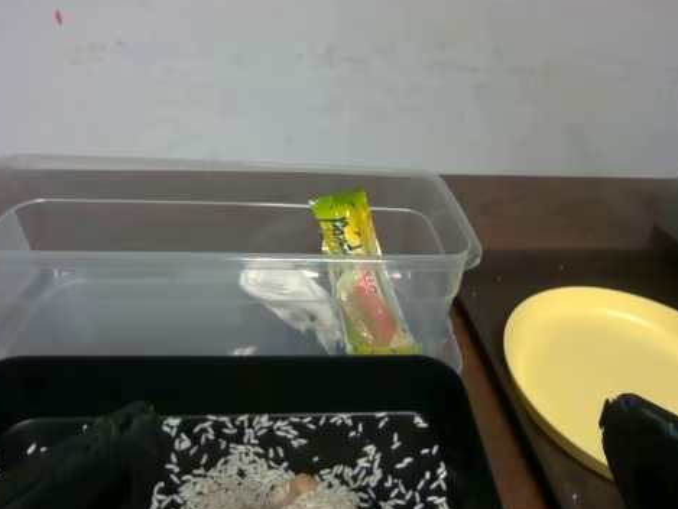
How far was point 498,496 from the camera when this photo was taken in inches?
8.28

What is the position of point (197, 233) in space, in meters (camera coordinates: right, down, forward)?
(-0.112, -0.017, 0.385)

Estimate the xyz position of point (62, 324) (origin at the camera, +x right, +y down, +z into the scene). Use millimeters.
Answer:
(-153, 39, 275)

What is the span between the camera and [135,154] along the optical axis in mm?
578

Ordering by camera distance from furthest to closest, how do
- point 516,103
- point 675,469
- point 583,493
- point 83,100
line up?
point 516,103 → point 83,100 → point 583,493 → point 675,469

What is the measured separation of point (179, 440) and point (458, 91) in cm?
48.9

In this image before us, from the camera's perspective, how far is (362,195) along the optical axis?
34.8 centimetres

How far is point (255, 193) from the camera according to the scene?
0.369m

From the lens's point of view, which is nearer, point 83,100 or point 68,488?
point 68,488

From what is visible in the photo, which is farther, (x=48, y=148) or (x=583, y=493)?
(x=48, y=148)

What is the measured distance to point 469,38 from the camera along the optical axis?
538mm

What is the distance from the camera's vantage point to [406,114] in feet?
1.903

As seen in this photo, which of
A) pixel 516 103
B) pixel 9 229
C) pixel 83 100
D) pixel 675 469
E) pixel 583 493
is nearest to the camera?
pixel 675 469

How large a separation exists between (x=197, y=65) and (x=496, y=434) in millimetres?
478

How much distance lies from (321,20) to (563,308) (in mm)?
391

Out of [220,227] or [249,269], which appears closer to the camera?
[249,269]

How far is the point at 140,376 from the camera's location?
0.273 meters

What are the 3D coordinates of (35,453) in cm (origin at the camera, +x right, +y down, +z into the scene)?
(-16.2, 10.6, 26.4)

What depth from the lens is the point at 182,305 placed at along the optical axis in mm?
270

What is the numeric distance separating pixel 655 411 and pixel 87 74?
1.965 feet

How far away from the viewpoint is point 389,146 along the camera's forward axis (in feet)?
1.968

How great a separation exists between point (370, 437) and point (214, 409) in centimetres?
9.4

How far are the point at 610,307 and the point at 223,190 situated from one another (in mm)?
328
